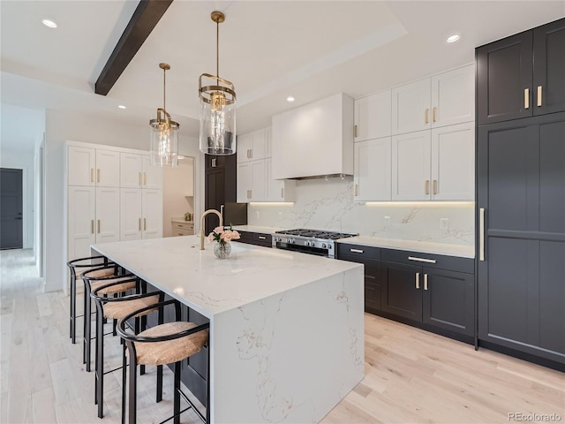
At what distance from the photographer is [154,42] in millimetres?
2615

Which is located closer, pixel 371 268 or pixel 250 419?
pixel 250 419

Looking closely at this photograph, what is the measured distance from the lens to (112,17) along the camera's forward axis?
2291 millimetres

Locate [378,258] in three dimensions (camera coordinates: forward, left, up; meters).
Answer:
(3.12, -1.06, -0.51)

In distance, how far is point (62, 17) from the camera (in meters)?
2.28

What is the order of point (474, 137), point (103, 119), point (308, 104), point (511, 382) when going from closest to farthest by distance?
point (511, 382), point (474, 137), point (308, 104), point (103, 119)

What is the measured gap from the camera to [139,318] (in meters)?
2.15

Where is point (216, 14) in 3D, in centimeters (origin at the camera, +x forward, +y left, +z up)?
(219, 51, 153)

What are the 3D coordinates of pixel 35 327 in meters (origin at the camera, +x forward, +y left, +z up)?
(2.96, 2.58, -1.21)

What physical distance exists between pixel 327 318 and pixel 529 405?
1438mm

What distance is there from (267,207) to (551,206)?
3891 millimetres

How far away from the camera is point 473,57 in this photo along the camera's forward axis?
259 centimetres

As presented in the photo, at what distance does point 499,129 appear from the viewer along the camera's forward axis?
236 cm

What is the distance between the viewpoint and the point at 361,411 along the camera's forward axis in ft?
5.82

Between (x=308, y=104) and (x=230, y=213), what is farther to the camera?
(x=230, y=213)

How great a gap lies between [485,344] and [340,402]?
1.56 meters

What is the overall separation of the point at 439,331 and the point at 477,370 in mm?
585

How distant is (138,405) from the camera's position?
1844mm

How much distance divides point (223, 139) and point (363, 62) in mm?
1539

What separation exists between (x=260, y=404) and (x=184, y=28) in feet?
9.21

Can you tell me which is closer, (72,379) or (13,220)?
(72,379)

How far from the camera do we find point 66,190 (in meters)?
3.99

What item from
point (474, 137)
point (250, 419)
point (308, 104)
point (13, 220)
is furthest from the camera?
point (13, 220)
